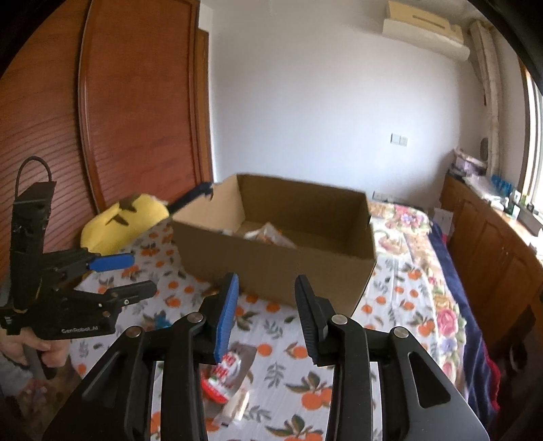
Question: I'd like to know the distance between the red-and-white snack packet at (225,376) and the wooden wardrobe at (101,119). Measure in cm. Leave out the unit.
Answer: 91.3

Question: I'd like to know the distance between the floral cover at (417,254) and point (277,359). Measure in cm. Leave out the unit.
Answer: 88.7

Question: I'd like to know the distance between point (406,110) and point (243,68). Measure in cm. Leave out the unit.
Answer: 163.7

Question: I'd like to know the distance between point (284,124) and point (372,132). Measure in cm. Leave out the unit.
Answer: 85.1

